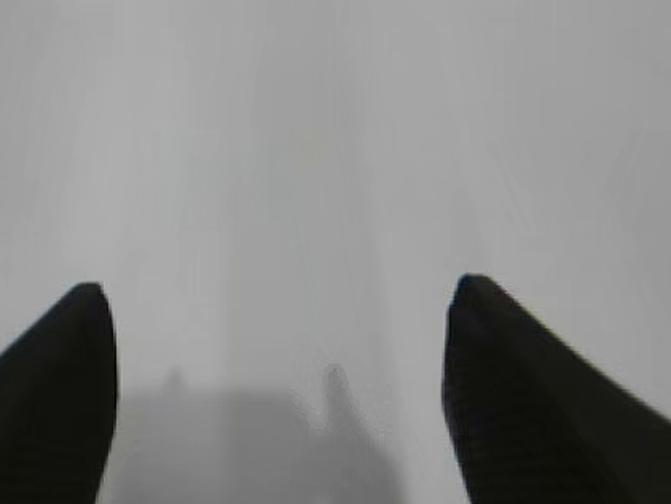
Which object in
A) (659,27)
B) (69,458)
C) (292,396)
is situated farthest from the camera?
(659,27)

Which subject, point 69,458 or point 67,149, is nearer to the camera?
point 69,458

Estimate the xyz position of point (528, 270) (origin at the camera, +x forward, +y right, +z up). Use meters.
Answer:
(0.300, 0.072, -0.006)

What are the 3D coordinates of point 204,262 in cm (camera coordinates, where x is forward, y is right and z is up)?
(29.6, -5.0, -0.4)

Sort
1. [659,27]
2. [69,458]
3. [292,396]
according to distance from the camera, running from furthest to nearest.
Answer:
[659,27] > [292,396] > [69,458]

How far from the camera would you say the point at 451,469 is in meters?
0.26

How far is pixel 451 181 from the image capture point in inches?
12.54

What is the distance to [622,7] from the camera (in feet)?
1.22

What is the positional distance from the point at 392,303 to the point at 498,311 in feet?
0.60

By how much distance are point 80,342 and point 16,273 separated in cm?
20.4

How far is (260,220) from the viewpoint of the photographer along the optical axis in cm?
30.6

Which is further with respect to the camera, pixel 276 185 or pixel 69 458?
pixel 276 185

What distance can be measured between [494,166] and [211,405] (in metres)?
0.15

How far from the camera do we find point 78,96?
1.095 feet

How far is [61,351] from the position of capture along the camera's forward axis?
3.85 inches

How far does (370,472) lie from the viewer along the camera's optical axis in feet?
0.86

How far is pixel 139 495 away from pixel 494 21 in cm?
25.5

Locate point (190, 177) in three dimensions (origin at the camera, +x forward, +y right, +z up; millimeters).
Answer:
(314, -59, 30)

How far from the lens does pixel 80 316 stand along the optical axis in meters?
0.11

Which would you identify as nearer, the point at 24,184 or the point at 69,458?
the point at 69,458

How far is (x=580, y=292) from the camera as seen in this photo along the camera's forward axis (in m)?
0.30

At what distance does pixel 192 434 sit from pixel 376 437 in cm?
6.1

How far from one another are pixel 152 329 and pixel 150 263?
1.05 inches
